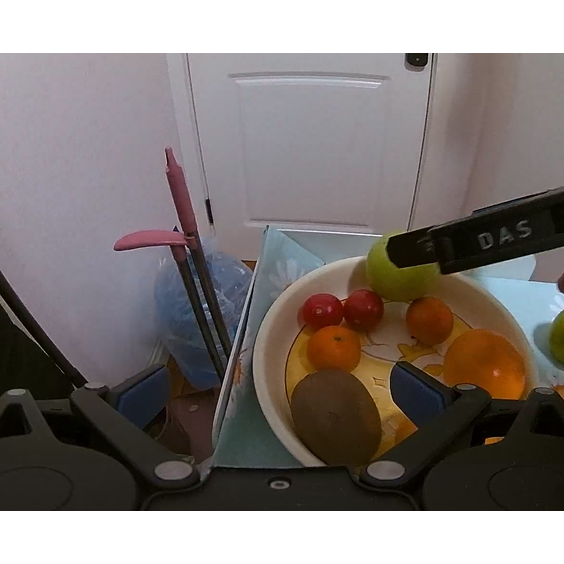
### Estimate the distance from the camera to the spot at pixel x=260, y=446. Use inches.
approximately 8.2 inches

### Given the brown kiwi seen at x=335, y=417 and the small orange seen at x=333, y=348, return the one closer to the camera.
the brown kiwi

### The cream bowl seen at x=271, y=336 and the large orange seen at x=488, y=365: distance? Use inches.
approximately 5.7 inches

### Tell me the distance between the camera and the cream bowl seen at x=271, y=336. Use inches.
approximately 9.6 inches

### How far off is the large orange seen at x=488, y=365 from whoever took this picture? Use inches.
approximately 7.5 inches

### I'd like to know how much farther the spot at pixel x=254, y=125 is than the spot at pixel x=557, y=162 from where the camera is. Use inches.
approximately 20.6 inches

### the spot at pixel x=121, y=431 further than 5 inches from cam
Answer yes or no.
no

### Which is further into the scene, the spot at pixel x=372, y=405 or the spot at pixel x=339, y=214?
the spot at pixel x=339, y=214

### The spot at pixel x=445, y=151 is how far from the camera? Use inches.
approximately 41.9 inches

